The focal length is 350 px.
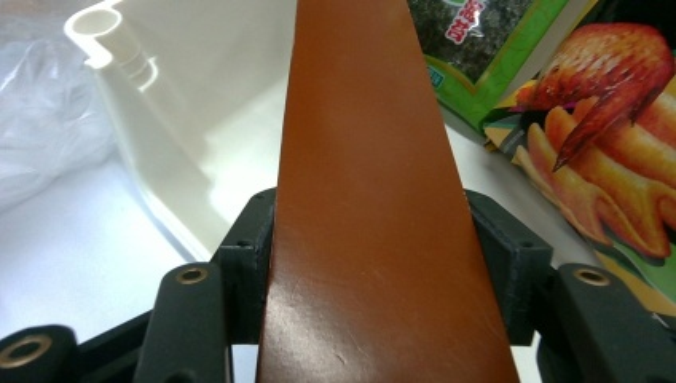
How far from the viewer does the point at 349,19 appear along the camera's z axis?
155 millimetres

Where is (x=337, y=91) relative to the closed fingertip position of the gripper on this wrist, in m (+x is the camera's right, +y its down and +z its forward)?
(-0.009, -0.042, 0.003)

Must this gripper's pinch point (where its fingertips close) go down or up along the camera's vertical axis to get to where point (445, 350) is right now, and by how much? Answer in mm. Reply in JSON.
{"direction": "down", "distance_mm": 23}

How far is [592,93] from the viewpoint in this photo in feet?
0.382

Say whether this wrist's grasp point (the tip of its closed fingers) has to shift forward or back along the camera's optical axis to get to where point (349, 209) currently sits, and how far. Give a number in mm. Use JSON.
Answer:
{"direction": "back", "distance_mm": 26}

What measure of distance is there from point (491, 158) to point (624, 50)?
0.272ft

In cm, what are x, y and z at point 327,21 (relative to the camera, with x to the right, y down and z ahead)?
(-0.4, -7.5, 15.1)

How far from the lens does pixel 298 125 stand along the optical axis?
101 millimetres

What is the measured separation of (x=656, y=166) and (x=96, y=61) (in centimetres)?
17.7

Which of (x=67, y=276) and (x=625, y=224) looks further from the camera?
(x=67, y=276)

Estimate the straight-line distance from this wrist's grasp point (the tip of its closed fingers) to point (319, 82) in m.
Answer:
0.049

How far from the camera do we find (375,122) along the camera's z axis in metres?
0.105

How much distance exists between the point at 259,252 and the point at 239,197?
10.5 centimetres

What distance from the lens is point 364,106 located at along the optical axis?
4.36 inches

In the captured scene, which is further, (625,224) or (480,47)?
(480,47)

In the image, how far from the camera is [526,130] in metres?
0.142

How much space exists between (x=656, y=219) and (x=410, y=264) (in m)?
0.088

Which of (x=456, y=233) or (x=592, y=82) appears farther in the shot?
(x=592, y=82)

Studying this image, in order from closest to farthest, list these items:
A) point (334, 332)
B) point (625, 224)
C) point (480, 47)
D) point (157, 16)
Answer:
point (334, 332), point (625, 224), point (157, 16), point (480, 47)

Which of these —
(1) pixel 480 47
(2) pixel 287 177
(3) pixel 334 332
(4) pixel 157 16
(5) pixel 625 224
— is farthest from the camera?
(1) pixel 480 47

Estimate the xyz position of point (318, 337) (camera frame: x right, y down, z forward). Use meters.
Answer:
(-0.004, 0.029, 0.069)

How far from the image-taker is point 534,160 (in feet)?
0.462

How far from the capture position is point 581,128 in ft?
0.398

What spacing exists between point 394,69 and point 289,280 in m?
0.091

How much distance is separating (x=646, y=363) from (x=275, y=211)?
72mm

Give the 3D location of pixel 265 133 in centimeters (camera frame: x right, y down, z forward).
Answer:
(-4.0, -3.3, 19.3)

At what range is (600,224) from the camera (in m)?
0.124
